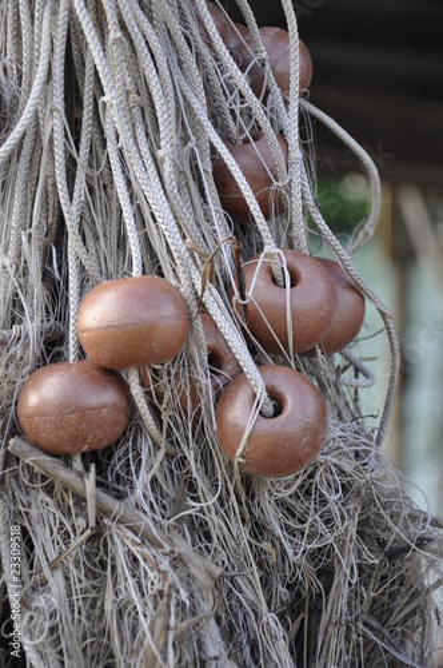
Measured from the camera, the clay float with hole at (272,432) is 803 mm away.
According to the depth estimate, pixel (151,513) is 835 mm from the camera.
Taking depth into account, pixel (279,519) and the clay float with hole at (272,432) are 111 mm apart.
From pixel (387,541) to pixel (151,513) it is 216 mm.
